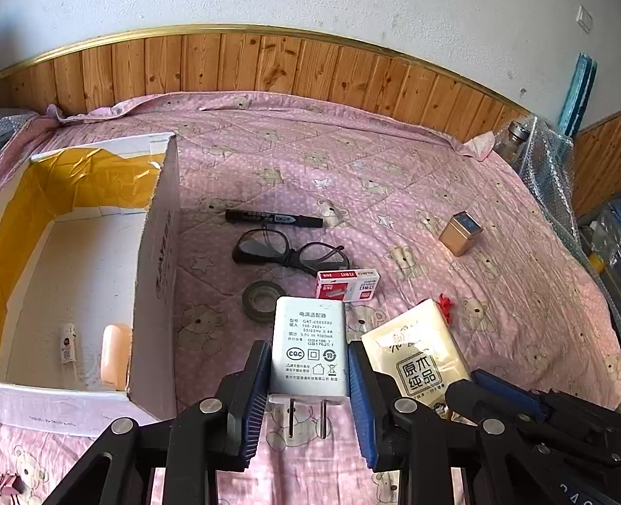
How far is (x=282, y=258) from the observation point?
1.082 feet

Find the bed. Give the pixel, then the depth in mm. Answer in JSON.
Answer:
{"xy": [405, 176], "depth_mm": 585}

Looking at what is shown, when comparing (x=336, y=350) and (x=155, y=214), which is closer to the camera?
(x=336, y=350)

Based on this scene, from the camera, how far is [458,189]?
0.604 metres

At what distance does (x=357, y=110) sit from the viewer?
2.306 ft

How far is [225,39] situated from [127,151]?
16.68 inches

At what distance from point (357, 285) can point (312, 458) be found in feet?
0.598

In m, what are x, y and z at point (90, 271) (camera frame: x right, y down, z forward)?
(-0.269, 0.018, 0.291)

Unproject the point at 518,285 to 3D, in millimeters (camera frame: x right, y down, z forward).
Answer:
(358, 51, 420)

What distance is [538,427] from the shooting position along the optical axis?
0.285 ft

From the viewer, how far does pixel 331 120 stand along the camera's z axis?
694 mm

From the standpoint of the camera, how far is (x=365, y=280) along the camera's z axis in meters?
0.317

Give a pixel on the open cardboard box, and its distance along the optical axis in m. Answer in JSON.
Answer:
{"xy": [152, 283], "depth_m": 0.198}

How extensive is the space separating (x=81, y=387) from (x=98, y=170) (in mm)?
264

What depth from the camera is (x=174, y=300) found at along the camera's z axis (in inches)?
11.34

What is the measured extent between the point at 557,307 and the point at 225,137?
722 mm

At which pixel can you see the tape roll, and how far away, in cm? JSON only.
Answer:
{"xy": [262, 301], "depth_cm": 31.0}

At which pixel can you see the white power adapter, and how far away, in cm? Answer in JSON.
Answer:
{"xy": [310, 346], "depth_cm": 10.9}

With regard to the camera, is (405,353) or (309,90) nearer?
(405,353)

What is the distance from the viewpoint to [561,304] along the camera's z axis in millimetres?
408

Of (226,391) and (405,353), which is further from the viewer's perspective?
(405,353)
